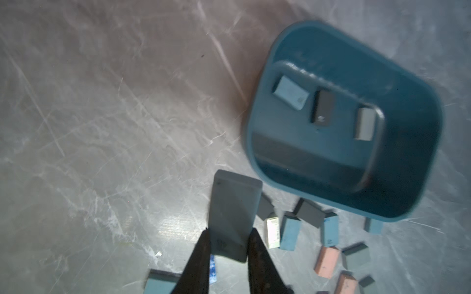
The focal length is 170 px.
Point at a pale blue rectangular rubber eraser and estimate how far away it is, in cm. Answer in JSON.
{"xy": [288, 91], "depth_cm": 22.0}
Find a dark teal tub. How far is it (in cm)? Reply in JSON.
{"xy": [367, 178], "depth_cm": 26.0}
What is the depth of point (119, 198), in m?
0.202
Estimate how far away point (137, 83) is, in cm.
19.7
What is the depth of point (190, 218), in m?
0.219
